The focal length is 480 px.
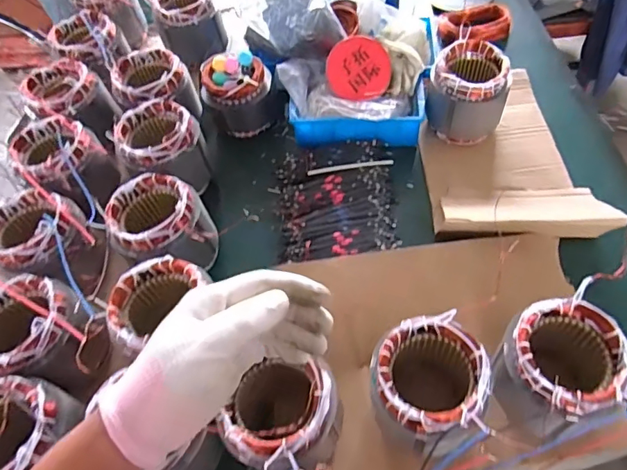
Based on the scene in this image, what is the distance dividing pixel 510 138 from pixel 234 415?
800mm

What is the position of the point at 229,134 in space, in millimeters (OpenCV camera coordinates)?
(-191, -236, 1122)

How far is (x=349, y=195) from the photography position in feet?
3.098

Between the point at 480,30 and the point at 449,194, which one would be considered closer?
the point at 449,194

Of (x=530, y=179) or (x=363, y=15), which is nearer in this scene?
(x=530, y=179)

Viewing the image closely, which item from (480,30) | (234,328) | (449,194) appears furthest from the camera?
(480,30)

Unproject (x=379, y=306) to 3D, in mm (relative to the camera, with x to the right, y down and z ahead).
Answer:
(115, 122, 823)

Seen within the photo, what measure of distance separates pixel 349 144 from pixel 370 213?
18.9cm

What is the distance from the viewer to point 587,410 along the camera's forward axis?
564mm

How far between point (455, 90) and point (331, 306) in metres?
0.486

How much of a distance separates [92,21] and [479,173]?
0.987m

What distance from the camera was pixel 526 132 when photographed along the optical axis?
1034mm

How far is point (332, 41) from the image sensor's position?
1.051 meters

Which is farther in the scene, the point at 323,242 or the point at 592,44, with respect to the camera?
the point at 592,44

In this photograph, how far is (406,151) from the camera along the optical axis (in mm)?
1021

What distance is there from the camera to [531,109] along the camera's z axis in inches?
42.35

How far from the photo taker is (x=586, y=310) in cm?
63.9

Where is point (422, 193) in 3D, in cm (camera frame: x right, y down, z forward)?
(22.6, -8.7, 97.1)

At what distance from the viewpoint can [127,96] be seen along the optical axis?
1.010m

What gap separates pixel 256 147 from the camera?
3.636 feet

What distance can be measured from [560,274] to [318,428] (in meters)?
0.503

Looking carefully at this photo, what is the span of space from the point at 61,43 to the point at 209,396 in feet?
3.797

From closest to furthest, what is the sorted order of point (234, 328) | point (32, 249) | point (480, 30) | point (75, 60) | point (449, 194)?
point (234, 328) → point (32, 249) → point (449, 194) → point (75, 60) → point (480, 30)
